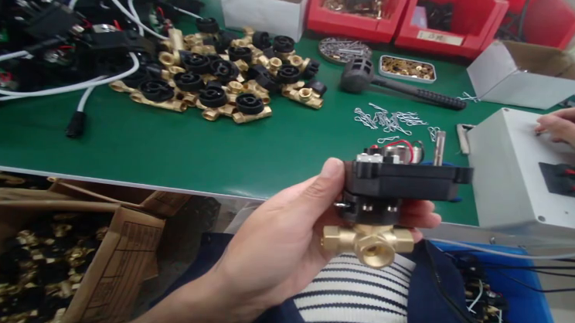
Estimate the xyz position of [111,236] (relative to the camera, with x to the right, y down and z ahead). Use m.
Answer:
(-0.314, 0.184, 0.485)

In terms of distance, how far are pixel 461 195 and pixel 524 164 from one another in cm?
8.4

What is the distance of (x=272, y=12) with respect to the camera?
42.1 cm

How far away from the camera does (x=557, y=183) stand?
21.6 centimetres

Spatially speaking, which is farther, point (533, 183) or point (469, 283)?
point (469, 283)

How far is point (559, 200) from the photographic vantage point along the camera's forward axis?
0.207m

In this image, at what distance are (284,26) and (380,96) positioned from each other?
232 millimetres

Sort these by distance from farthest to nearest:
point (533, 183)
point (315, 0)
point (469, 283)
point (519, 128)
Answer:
point (469, 283) > point (315, 0) > point (519, 128) > point (533, 183)

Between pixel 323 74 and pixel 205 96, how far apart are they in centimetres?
22.7

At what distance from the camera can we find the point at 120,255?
1.637 ft

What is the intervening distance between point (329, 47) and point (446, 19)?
31.9 cm

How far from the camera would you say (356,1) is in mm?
480

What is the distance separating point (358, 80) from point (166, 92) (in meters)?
0.260

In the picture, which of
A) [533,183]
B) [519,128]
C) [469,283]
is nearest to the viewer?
[533,183]

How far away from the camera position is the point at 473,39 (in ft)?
1.361

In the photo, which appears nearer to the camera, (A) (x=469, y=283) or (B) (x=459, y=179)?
(B) (x=459, y=179)

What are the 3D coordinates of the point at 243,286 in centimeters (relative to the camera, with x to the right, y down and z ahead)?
(-2.0, 8.2, 12.1)

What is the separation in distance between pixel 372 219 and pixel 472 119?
38.2 cm

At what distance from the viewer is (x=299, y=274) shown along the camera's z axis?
0.471 ft

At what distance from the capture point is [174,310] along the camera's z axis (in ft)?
0.462

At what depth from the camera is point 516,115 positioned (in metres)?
0.276

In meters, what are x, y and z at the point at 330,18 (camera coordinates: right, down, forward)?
(0.080, -0.330, 0.433)
